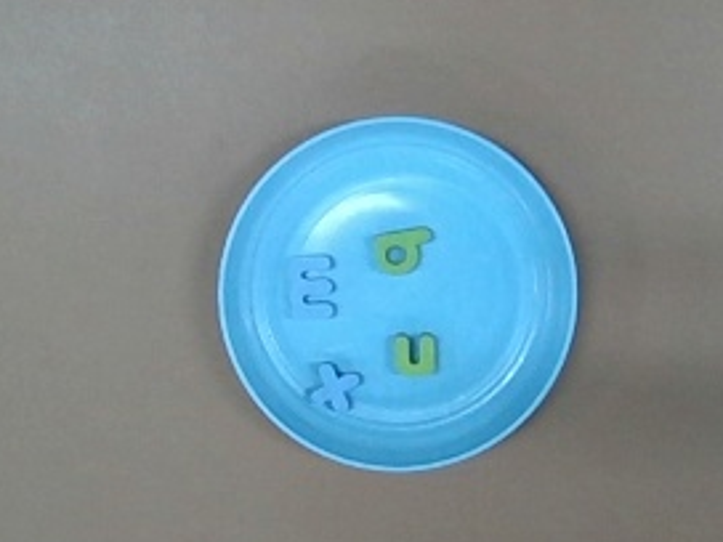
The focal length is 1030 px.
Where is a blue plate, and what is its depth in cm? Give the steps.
Pixel: (397, 277)
Opposite edges: (219, 293), (575, 293)
Apparent size = 575 - 219 = 356 px
Physical size ~ 19.9 cm
Depth = focal length * physical size / apparent size = 1030 * 19.9 / 356 = 57.6 cm
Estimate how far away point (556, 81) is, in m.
0.589
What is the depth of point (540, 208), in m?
0.574
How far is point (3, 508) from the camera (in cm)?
61.3
